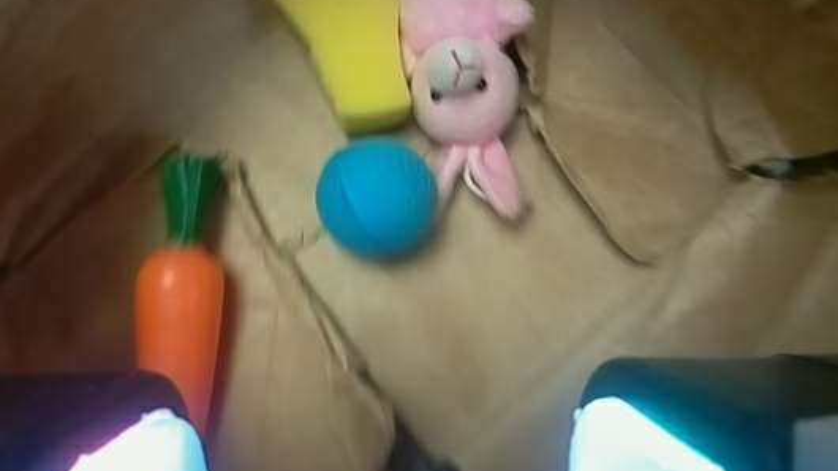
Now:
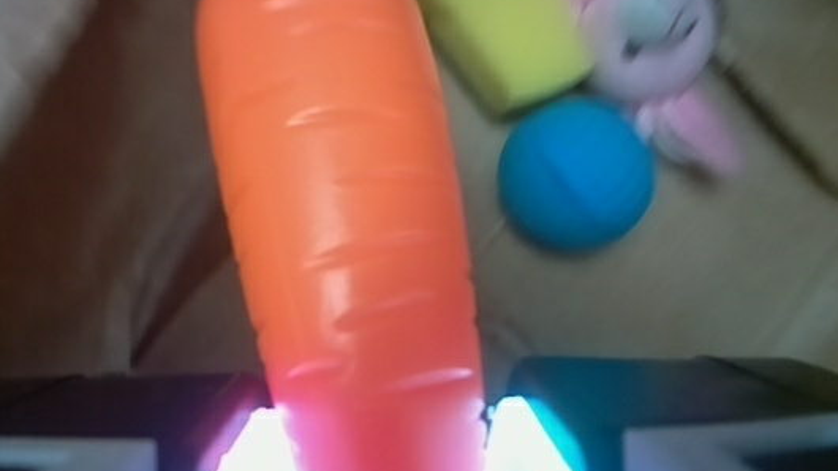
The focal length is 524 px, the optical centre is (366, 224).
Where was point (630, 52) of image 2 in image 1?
[434, 98]
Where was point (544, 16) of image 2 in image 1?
[377, 61]
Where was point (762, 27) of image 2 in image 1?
[583, 109]
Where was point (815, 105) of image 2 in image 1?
[615, 178]
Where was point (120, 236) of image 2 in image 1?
[27, 156]
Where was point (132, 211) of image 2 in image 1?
[41, 139]
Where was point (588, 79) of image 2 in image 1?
[413, 116]
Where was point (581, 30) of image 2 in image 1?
[404, 77]
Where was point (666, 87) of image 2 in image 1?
[467, 133]
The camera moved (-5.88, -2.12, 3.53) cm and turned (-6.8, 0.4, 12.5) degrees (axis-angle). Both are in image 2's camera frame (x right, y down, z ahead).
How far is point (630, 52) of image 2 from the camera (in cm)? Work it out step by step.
Same point in image 1: (434, 98)
Lens distortion: small
Corrected for the turn = (434, 98) rotated by (6.8, -0.4, -12.5) degrees = (396, 19)
Disparity in x = 396 - 630 = -234 px
Pixels from centre = 396 - 366 = 30 px
Depth = (focal length * move right - pixels from centre * move ahead) / disparity = (524 * (-5.88) - 30 * 3.53) / (-234) = (-3081.12 - 105.9) / (-234) = -3187.02 / (-234) = 13.6 cm
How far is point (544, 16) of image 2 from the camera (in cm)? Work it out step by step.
Same point in image 1: (377, 61)
Lens distortion: small
Corrected for the turn = (377, 61) rotated by (6.8, -0.4, -12.5) degrees = (330, -8)
Disparity in x = 330 - 544 = -214 px
Pixels from centre = 330 - 366 = -36 px
Depth = (focal length * move right - pixels from centre * move ahead) / disparity = (524 * (-5.88) - (-36) * 3.53) / (-214) = (-3081.12 - (-127.08)) / (-214) = -2954.04 / (-214) = 13.8 cm
